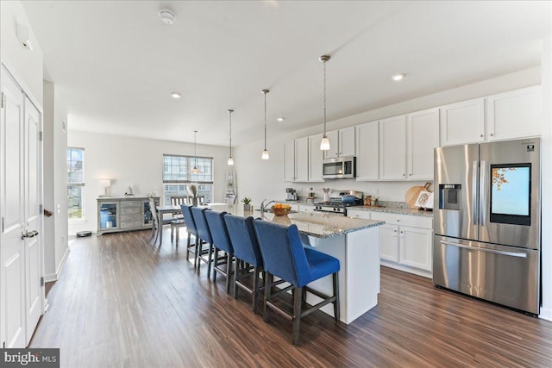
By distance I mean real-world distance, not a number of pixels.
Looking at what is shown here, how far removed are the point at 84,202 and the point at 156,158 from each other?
6.83ft

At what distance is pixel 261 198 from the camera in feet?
23.7

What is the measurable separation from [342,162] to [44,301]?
4500mm

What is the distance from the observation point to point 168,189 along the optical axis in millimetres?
7367

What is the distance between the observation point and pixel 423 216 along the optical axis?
3.23 m

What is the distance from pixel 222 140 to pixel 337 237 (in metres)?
5.69

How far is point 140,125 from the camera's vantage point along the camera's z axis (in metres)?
5.41

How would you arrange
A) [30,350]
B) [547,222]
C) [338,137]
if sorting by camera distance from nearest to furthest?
1. [30,350]
2. [547,222]
3. [338,137]

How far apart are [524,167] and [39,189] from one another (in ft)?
15.8

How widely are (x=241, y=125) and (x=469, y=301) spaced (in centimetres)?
483

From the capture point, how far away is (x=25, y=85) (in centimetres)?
188

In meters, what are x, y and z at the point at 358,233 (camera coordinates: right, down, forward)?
(0.79, 0.47, 2.29)

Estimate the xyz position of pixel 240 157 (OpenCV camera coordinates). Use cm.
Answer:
(-123, -92, 816)

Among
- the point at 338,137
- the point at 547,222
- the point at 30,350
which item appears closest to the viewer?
the point at 30,350

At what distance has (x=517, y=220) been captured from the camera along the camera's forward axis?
7.98ft

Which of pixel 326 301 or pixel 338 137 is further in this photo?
pixel 338 137

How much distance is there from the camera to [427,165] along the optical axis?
351 cm

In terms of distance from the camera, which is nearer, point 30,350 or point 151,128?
point 30,350

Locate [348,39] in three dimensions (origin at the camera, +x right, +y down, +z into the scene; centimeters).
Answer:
(68, -137, 224)

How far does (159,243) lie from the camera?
16.5ft

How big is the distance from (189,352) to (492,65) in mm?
4280

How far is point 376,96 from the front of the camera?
3.74 meters

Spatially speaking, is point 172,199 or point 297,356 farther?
point 172,199
